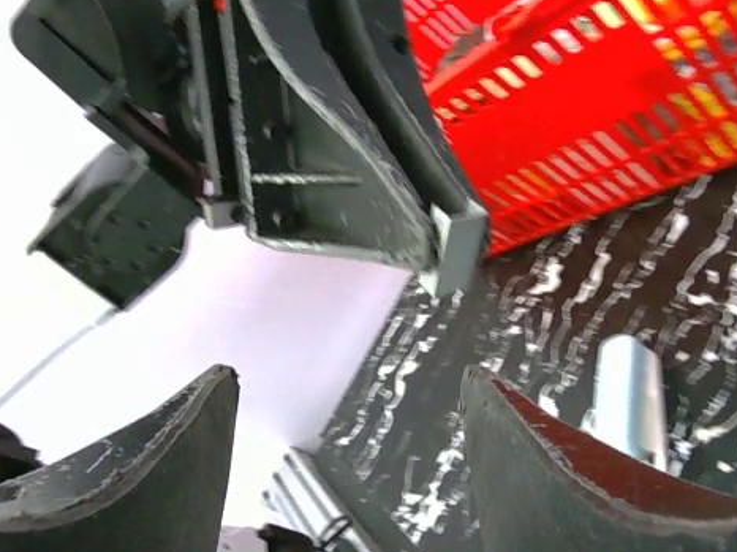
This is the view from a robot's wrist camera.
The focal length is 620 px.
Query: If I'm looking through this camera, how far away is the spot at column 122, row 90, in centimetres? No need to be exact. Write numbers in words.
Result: Twenty-seven centimetres.
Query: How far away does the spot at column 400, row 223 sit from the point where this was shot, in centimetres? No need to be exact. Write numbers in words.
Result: Seventeen centimetres.
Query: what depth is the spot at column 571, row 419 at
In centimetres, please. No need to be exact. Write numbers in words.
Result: Fifty-two centimetres.
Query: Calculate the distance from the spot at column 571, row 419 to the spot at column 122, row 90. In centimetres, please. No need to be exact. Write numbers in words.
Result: Forty-two centimetres.
